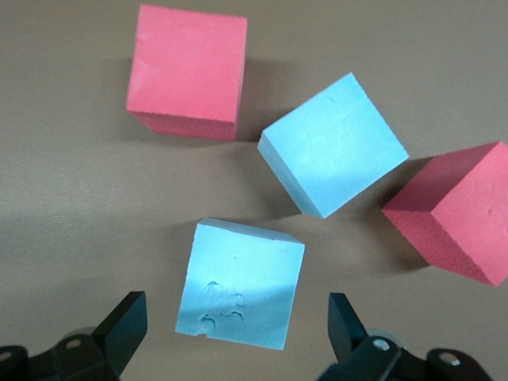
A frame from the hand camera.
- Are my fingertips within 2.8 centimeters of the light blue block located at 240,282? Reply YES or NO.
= YES
